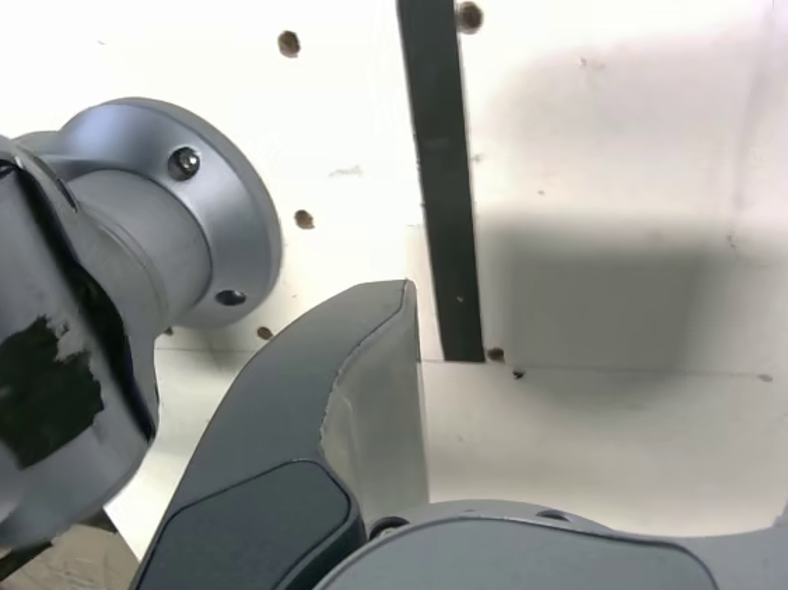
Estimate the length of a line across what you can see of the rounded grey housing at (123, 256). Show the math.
Physical size ~ 14.6 cm
Edges: (123, 99), (123, 484)
Size in pixels = 484 - 99 = 385 px
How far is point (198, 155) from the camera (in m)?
0.213
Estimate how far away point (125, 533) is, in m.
0.438
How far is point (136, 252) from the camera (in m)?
0.190
